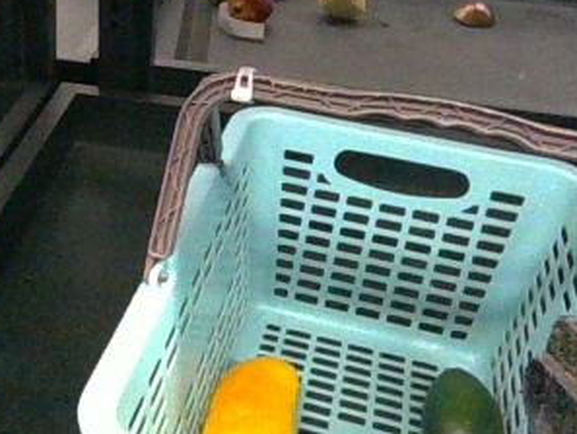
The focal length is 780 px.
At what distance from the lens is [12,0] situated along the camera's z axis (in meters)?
0.894

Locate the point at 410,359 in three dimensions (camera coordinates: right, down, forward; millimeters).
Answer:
(104, 124, 716)

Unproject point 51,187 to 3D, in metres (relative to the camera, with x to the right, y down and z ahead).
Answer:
(-0.275, -0.033, 0.875)

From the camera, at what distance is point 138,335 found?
42.2cm

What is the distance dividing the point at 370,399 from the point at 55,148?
1.543ft

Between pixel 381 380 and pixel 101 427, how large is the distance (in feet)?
1.202

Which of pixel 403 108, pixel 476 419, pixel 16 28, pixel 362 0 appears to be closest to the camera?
pixel 403 108

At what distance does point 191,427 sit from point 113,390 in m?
0.178

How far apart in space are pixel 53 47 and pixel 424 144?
0.555 metres

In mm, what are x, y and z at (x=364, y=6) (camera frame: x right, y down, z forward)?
(140, -396, 1481)

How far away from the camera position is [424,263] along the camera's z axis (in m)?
0.702

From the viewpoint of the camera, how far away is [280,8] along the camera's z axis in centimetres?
150.2

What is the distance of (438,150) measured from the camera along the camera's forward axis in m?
0.651

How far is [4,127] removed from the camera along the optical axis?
0.867m

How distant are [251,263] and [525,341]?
0.232m

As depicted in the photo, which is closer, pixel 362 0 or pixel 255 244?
pixel 255 244

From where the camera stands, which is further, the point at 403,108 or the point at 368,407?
the point at 368,407

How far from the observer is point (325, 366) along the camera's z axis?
0.692 metres

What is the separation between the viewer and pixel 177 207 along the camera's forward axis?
1.489ft

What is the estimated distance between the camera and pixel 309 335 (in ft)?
2.368

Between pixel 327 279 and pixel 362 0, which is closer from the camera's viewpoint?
pixel 327 279

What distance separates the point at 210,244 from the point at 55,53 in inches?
22.27

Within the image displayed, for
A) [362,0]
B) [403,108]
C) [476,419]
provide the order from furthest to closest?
1. [362,0]
2. [476,419]
3. [403,108]
